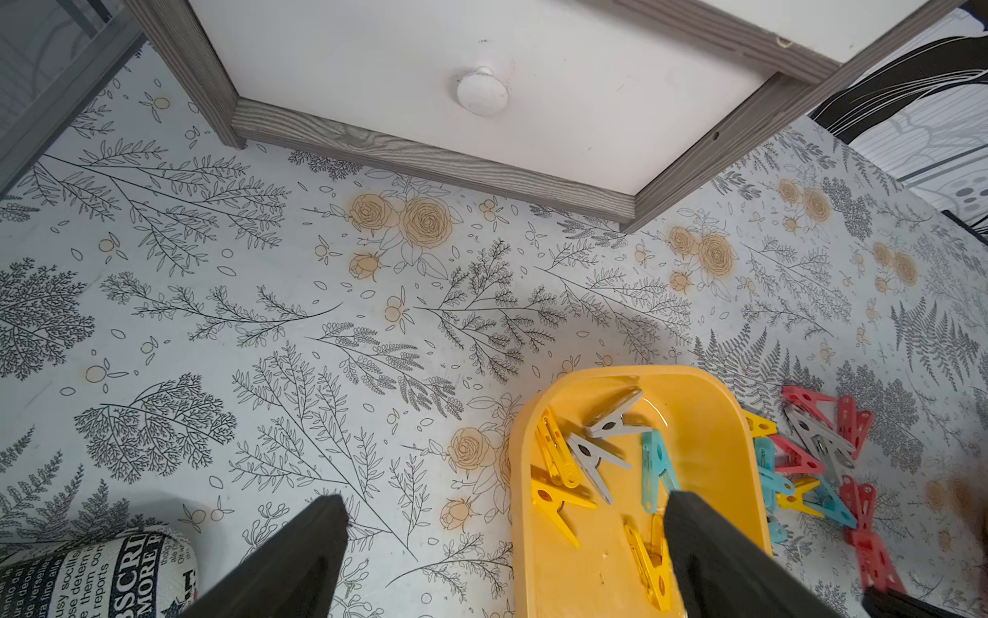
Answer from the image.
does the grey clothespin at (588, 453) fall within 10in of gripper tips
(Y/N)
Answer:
Y
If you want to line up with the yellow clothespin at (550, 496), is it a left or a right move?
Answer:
right
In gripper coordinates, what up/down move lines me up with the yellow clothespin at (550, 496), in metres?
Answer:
down by 0.131m
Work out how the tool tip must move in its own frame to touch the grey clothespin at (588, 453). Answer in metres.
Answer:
right by 0.064m, down by 0.115m, forward by 0.121m
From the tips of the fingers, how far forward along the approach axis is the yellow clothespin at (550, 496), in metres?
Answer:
around 0.101m
